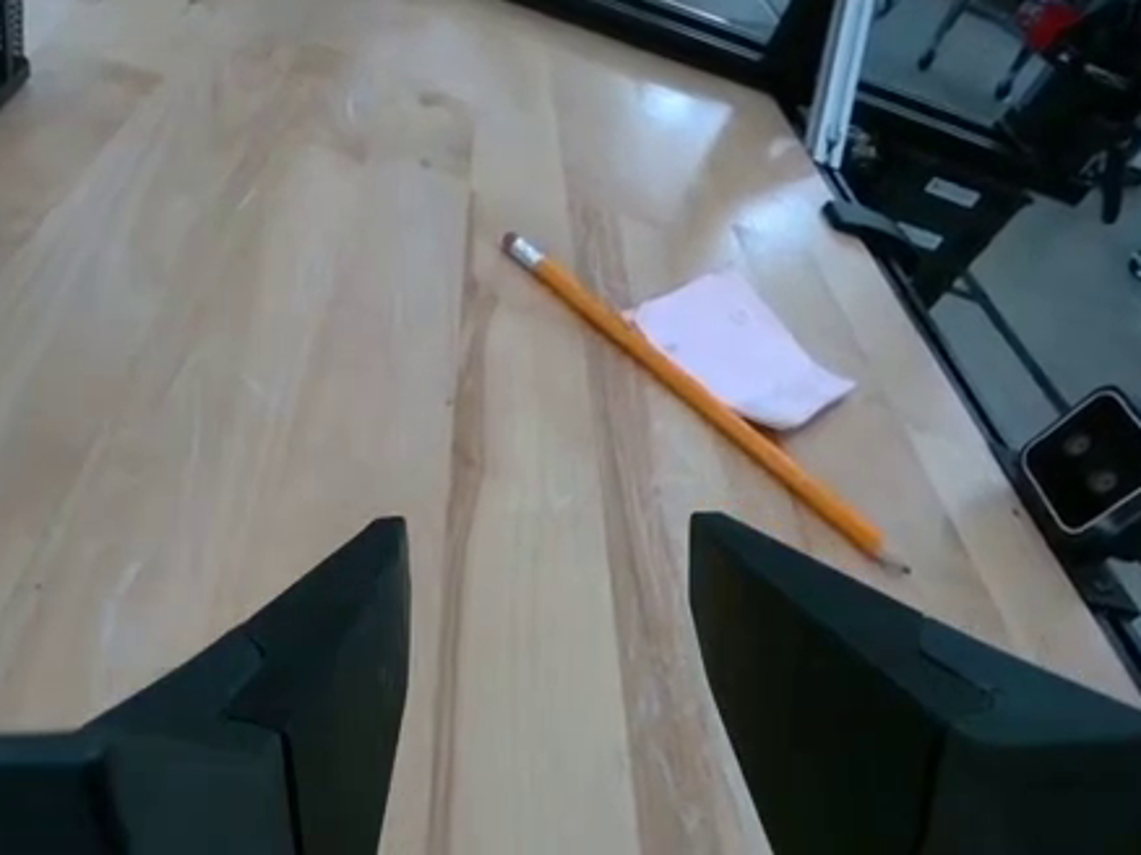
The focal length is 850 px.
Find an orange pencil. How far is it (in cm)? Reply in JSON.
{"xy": [832, 507], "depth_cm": 27.5}
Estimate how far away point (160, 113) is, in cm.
33.1
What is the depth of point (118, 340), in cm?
23.5
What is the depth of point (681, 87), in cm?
56.7
